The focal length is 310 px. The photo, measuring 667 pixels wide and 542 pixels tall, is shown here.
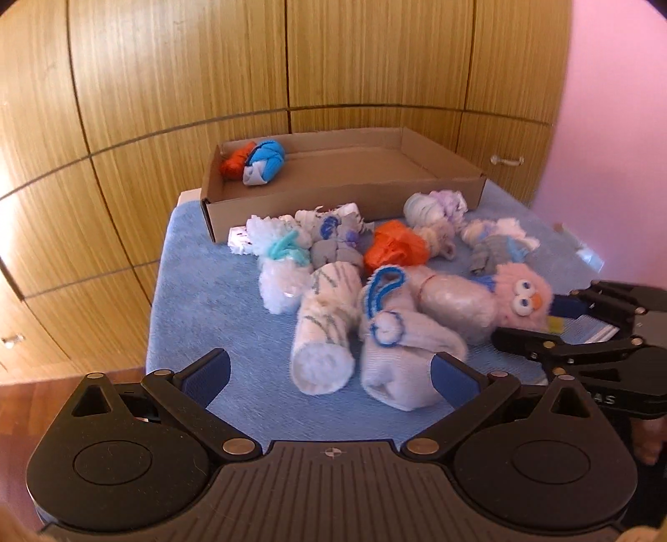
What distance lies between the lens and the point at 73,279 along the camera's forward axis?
445 mm

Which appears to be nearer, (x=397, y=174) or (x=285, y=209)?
(x=285, y=209)

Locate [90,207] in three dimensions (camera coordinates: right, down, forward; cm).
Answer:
(-40.9, -12.4, 38.5)

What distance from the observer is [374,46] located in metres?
0.370

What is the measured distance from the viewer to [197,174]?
43.9 centimetres

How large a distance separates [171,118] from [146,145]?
56 millimetres

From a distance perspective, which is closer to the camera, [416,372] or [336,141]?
[416,372]

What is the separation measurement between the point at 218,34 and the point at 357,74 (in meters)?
0.224

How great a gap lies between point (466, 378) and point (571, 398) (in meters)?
0.039

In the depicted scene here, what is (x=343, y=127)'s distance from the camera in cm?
47.2

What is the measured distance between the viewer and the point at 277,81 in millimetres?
396

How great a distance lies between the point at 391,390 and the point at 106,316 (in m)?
0.636

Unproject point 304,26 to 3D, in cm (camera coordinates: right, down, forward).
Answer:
(-4.7, -38.7, 34.8)

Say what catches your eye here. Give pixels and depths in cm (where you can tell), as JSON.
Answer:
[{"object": "blue cloth-covered table", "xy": [208, 300]}, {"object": "blue-and-orange roll", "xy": [261, 160], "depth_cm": 36.9}, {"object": "cardboard box", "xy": [333, 195], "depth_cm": 29.1}]

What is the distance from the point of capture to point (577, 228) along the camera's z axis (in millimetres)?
606

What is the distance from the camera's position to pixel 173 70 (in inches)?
12.77

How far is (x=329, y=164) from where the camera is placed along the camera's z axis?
43.0 cm

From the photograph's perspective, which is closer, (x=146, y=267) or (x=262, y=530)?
(x=262, y=530)
